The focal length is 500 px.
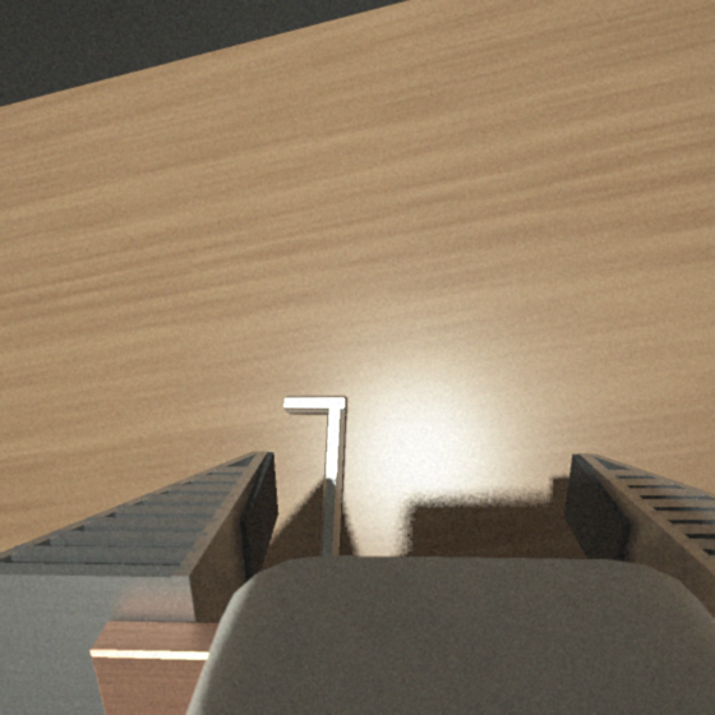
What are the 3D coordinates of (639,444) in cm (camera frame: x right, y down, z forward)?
(9.3, 2.9, 16.6)

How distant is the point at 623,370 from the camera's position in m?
0.173

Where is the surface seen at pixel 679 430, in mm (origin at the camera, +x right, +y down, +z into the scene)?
(106, 24, 165)

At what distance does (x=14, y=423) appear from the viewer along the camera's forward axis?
21.1 centimetres

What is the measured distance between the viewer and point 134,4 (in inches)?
55.38

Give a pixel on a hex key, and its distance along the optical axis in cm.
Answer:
(331, 461), 17.7 cm

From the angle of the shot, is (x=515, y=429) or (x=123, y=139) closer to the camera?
(x=515, y=429)

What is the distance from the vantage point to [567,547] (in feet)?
0.531

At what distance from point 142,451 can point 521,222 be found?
0.172m

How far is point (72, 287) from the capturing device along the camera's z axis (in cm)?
22.3

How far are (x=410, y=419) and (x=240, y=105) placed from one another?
0.543ft

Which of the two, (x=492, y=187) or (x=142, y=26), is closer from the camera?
(x=492, y=187)

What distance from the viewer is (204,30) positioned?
4.374ft

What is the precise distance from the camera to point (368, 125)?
217 millimetres

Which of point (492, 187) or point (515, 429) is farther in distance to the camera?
point (492, 187)

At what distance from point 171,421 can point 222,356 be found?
3.2 centimetres

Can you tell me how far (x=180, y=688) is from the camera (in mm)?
71

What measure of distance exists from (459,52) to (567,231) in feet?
0.317
